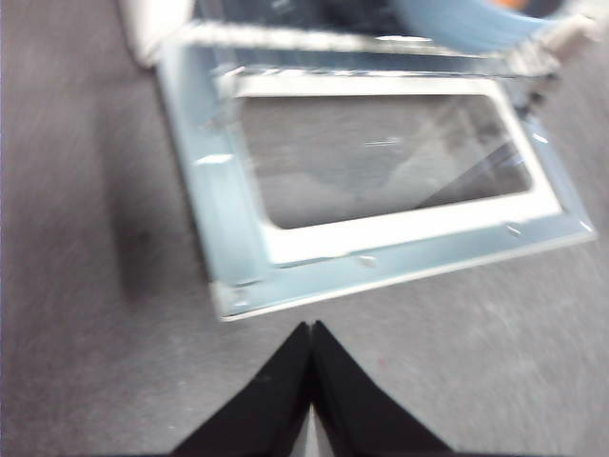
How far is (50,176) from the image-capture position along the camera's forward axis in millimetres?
239

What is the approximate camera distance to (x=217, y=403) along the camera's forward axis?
8.89 inches

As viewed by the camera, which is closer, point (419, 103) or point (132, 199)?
point (132, 199)

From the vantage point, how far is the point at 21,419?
0.630 feet

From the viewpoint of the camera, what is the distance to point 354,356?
0.265 meters

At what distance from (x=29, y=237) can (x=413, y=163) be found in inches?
10.42

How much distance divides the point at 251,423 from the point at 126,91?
25.9 centimetres

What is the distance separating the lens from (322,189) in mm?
304

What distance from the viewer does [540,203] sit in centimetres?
32.4

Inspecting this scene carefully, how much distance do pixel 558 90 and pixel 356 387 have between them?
0.501 m

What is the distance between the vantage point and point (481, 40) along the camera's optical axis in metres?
0.249

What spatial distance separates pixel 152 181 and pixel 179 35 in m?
0.085

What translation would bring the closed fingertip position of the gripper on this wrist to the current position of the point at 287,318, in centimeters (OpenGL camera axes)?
(-1.5, -2.4, -13.5)

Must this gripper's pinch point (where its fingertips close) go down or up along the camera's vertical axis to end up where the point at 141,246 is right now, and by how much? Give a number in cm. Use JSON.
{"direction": "up", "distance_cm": 2.0}

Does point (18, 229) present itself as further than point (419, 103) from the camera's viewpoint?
No

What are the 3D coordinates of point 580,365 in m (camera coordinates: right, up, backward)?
(0.205, -0.104, -0.331)

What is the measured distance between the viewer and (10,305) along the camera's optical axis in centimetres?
20.8

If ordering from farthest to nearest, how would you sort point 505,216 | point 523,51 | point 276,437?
point 523,51 → point 505,216 → point 276,437

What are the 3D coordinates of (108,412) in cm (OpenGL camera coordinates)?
(-9.7, -8.7, -20.6)

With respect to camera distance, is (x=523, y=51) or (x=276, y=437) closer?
(x=276, y=437)

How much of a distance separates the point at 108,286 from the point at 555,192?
31.7 cm

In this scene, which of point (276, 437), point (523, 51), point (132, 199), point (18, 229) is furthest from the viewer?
point (523, 51)

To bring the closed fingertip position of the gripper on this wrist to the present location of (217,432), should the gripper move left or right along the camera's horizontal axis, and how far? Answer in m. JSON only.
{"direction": "left", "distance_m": 0.017}

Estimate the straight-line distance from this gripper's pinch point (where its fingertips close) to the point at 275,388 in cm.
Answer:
3.9

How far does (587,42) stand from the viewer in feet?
1.132

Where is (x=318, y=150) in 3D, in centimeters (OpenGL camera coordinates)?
(0.5, 5.7, -31.6)

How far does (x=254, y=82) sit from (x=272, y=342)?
16.0cm
